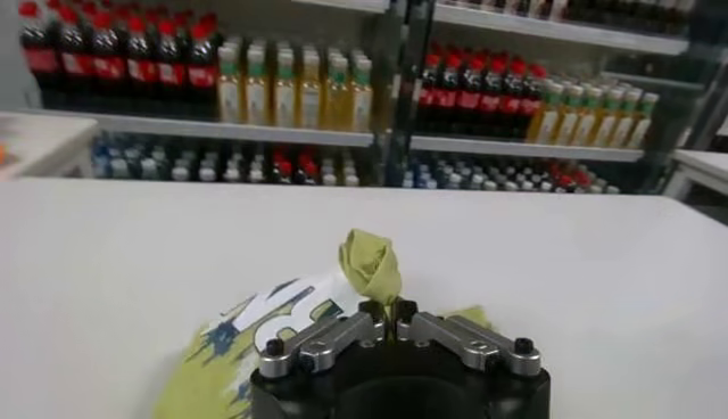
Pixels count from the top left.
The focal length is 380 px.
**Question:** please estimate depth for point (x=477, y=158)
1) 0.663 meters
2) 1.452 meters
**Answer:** 2

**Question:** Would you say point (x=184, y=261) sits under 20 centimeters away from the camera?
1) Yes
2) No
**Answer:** 2

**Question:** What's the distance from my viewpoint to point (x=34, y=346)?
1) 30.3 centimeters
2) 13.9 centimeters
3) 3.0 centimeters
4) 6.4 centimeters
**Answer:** 1

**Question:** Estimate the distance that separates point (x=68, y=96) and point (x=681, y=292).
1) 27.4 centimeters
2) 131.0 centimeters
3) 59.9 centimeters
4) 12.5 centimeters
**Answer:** 2

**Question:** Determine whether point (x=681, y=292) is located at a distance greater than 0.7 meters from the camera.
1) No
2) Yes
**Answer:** 1

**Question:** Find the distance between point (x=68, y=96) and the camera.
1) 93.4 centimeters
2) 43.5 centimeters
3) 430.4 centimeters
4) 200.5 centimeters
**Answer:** 1

